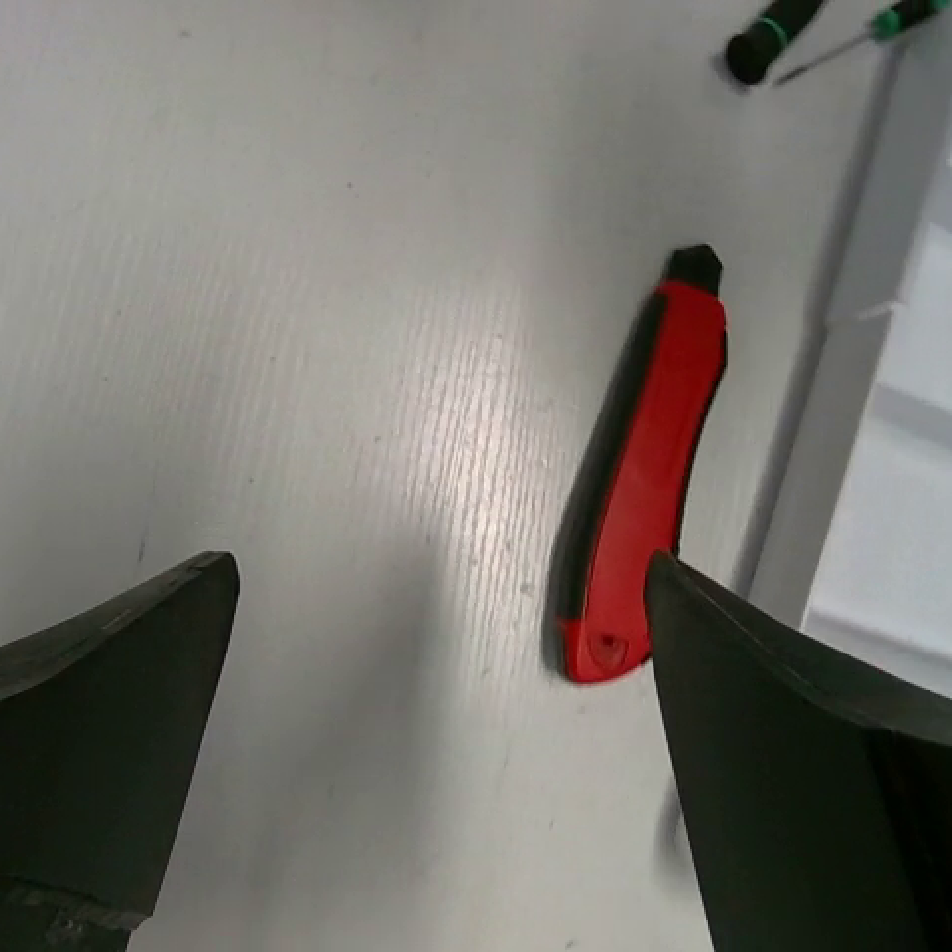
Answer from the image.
Under 0.1 m from my fingertips to the green screwdriver at (895, 28)? Yes or no?
No.
How much further along its pointing direction must the tool tip go to reach the level of the red-and-black knife at (635, 475), in m? Digits only.
0.086
In the photo, does the red-and-black knife at (635, 475) appear to the left of the hand? Yes or no?
No.
